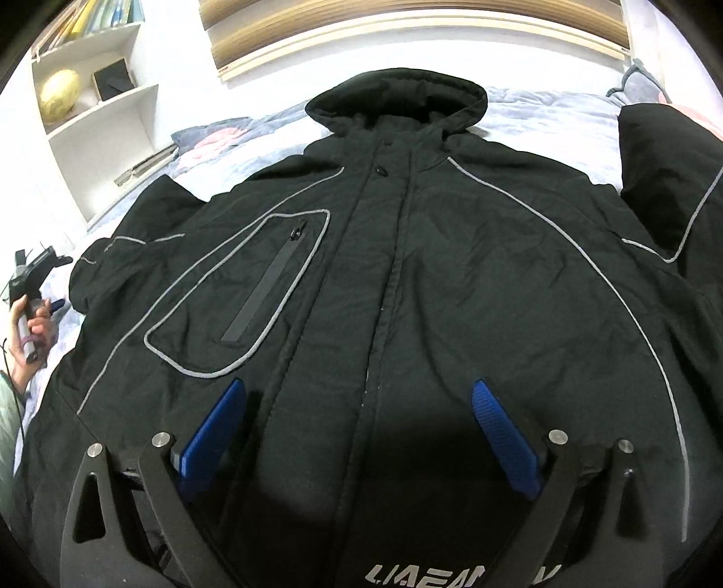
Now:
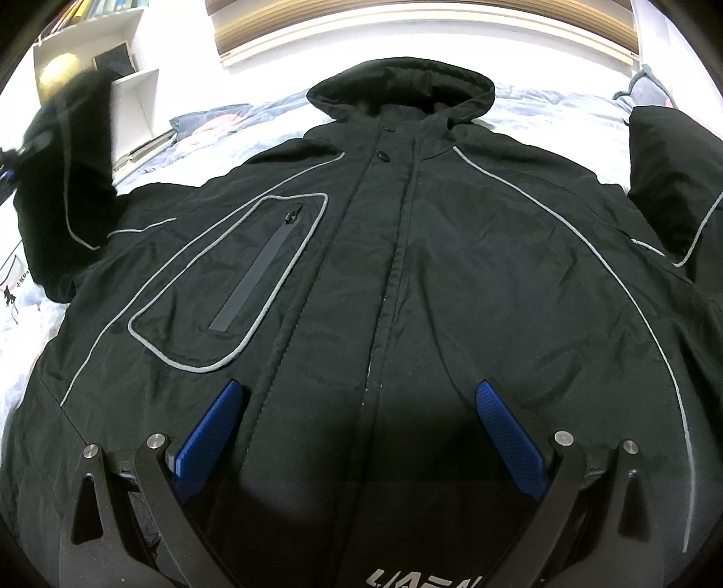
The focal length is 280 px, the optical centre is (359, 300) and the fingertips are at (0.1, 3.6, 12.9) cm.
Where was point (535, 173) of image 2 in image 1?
[527, 179]
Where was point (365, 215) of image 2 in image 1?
[364, 230]
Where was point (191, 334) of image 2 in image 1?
[205, 345]
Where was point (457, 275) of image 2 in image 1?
[450, 282]
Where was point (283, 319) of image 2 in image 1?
[289, 330]
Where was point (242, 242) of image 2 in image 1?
[251, 258]
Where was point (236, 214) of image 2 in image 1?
[244, 233]
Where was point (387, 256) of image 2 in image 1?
[385, 269]
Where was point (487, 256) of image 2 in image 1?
[480, 263]
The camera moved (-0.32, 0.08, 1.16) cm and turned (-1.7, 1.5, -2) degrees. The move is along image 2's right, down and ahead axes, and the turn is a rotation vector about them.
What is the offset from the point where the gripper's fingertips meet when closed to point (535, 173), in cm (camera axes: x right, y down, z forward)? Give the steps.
Same point in image 1: (527, 179)
Lens distortion: too large to triangulate
Estimated depth: about 19.4 cm
Right of the camera: about 15.7 cm
Down from the camera: about -11.3 cm
From the fingertips = (right, down, depth) - fingertips = (15.7, -11.3, 19.4) - (0.1, 3.6, 12.9) = (15.6, -14.9, 6.5) cm
Between the fingers? no
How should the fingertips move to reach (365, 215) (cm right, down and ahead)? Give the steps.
Same point in image 1: (364, 230)
Lens distortion: small
Without the rotation = (364, 230) rotated by (1.7, -1.5, 2) degrees = (359, 221)
Shift in x = 359 - 365 = -6 px, too small to triangulate
Estimated depth: about 18.4 cm
Right of the camera: about 0.4 cm
Down from the camera: about -5.8 cm
From the fingertips = (right, down, depth) - fingertips = (0.4, -5.8, 18.4) - (0.1, 3.6, 12.9) = (0.3, -9.4, 5.5) cm
Between the fingers? no
